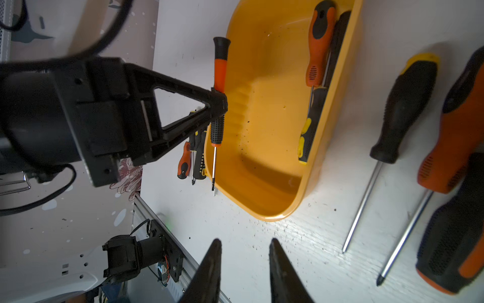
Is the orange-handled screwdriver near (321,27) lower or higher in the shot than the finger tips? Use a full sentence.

The orange-handled screwdriver near (321,27) is higher in the shot.

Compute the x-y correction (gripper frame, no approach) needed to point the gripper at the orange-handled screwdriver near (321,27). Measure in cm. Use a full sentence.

The alignment correction needed for the orange-handled screwdriver near (321,27) in the tool frame is 8.5 cm right and 11.6 cm up.

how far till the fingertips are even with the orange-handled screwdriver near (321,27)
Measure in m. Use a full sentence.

The orange-handled screwdriver near (321,27) lies ahead of the gripper tips, along the gripper axis, by 0.157 m.

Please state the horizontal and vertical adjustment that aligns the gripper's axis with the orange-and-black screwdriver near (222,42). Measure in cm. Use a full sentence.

The in-plane displacement from the gripper axis to the orange-and-black screwdriver near (222,42) amounts to 1.8 cm left and 10.0 cm up.

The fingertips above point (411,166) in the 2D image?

No.

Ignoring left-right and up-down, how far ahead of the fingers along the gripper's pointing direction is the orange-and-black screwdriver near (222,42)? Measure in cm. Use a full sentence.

Projected onto the approach axis, the distance from the fingertips to the orange-and-black screwdriver near (222,42) comes to 10.5 cm.

